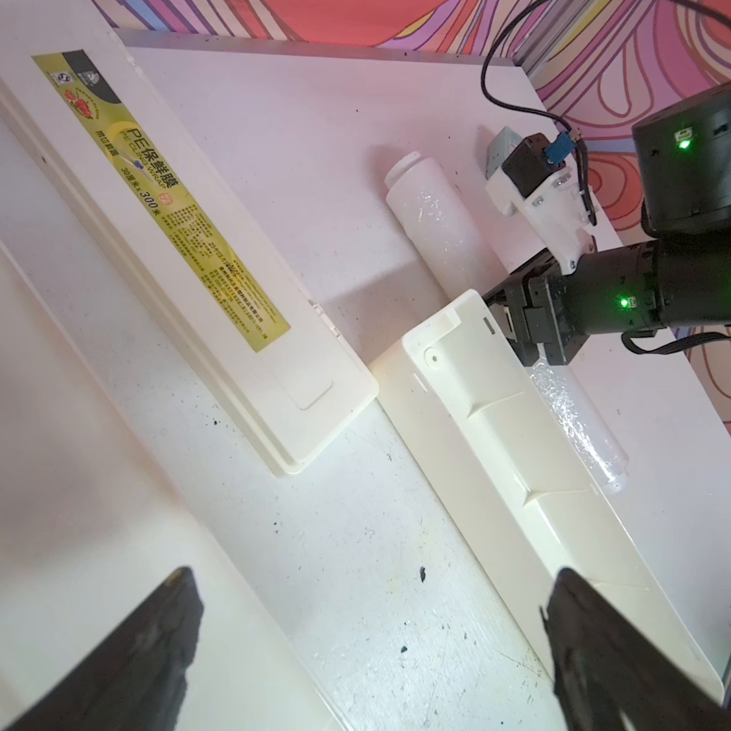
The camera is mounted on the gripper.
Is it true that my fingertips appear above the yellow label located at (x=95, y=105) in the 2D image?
No.
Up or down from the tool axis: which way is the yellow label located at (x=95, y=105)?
Up.
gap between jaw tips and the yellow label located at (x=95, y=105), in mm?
303 millimetres.
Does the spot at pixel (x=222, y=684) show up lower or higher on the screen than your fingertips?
Lower.
